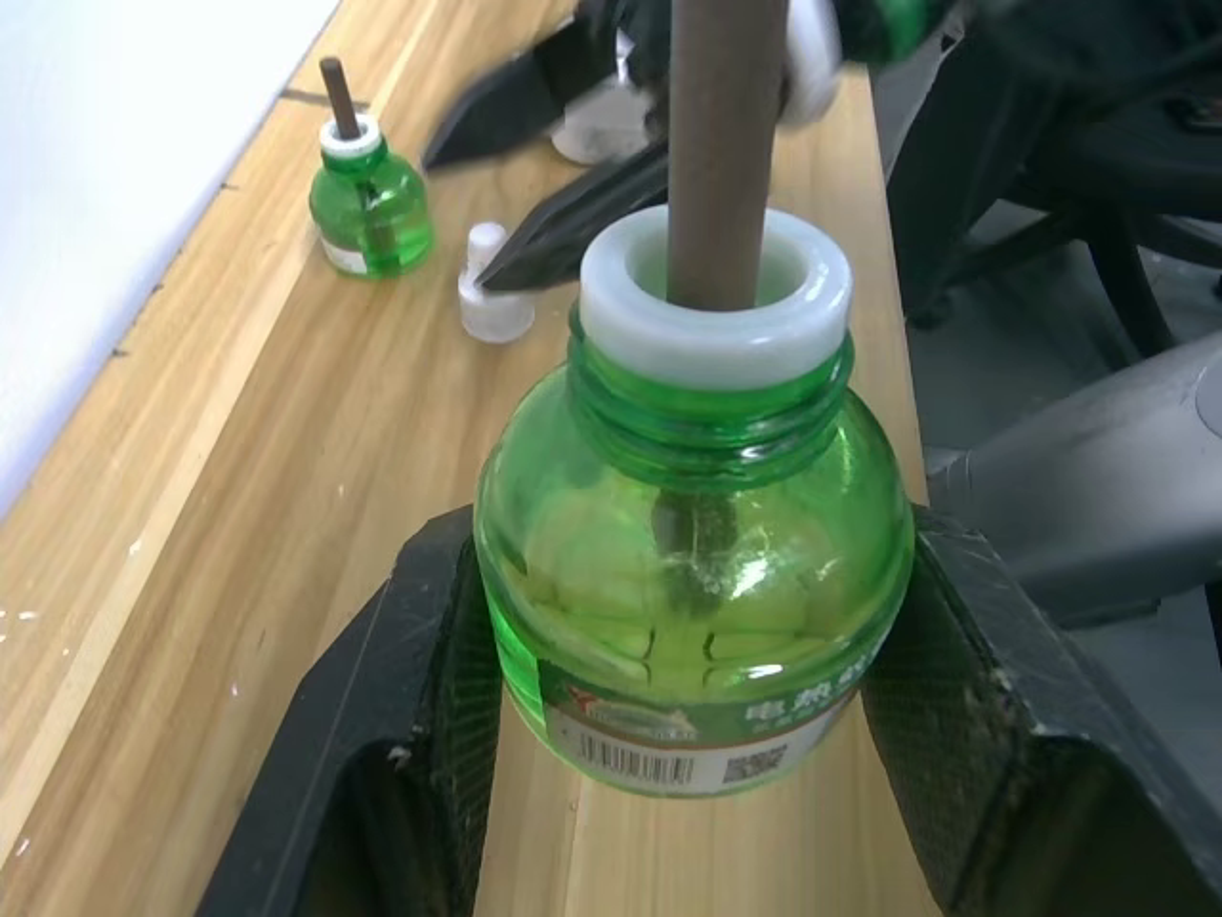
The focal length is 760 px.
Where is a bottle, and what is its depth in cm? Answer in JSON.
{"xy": [684, 640], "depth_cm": 6.3}
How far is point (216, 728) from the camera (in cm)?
20.1
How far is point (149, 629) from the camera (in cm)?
21.7
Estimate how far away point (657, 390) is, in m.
0.058
